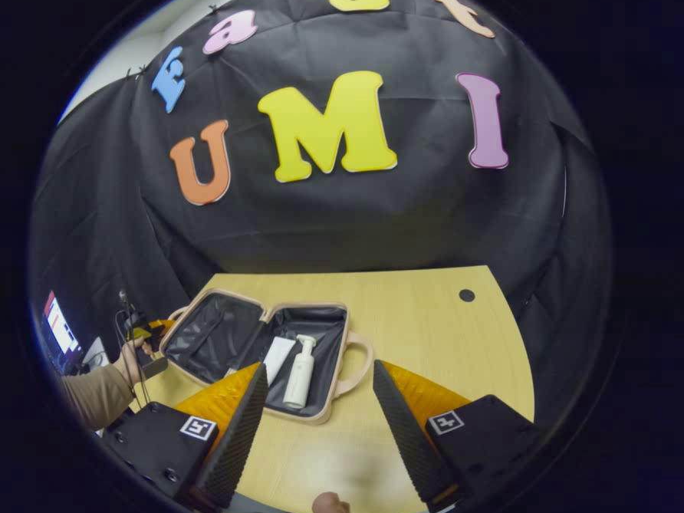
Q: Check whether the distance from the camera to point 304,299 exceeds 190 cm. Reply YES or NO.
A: NO.
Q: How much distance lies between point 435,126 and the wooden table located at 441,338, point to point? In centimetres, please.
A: 59.7
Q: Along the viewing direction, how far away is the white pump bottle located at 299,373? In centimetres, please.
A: 45.7
